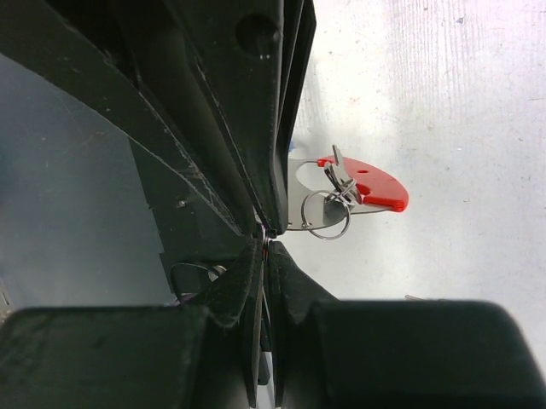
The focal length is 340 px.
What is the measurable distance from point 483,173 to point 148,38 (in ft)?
1.116

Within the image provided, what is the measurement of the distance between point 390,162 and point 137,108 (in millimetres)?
308

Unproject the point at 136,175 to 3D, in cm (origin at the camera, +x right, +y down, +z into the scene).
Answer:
(-18.0, -3.7, 44.8)

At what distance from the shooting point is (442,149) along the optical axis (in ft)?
1.066

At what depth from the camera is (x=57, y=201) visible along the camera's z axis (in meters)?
0.509

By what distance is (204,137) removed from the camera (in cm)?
9.3

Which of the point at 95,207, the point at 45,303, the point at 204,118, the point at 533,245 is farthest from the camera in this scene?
the point at 45,303

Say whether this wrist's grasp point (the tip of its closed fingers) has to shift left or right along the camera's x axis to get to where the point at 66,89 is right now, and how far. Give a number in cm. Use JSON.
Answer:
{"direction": "left", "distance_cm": 4.0}

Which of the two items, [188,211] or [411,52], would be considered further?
[188,211]

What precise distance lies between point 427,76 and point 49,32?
324 mm

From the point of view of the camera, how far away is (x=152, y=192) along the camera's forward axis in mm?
449

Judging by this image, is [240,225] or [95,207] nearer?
[240,225]

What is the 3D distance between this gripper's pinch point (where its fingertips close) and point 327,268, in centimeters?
26.9

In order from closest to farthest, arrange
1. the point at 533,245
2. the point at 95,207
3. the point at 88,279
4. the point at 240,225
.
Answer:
the point at 240,225
the point at 533,245
the point at 95,207
the point at 88,279

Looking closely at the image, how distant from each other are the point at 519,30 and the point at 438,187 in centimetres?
14.7

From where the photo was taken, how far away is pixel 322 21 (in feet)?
1.058

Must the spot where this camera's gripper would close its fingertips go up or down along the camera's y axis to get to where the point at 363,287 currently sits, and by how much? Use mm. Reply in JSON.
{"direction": "down", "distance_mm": 81}

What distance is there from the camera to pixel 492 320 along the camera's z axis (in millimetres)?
32

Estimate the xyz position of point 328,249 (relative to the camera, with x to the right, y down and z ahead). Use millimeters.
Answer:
(66, 54, 394)

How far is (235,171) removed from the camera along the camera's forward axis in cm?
11.0

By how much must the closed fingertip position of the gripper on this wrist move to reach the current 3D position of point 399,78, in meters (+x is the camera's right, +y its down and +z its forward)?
(0.125, -0.137, 0.168)

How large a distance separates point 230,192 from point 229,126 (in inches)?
1.24

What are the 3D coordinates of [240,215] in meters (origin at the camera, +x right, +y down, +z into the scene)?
(-0.011, 0.004, 0.115)

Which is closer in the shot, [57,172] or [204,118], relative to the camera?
[204,118]

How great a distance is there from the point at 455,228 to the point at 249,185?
1.030ft

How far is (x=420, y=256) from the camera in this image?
1.193ft

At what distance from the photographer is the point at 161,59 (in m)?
0.074
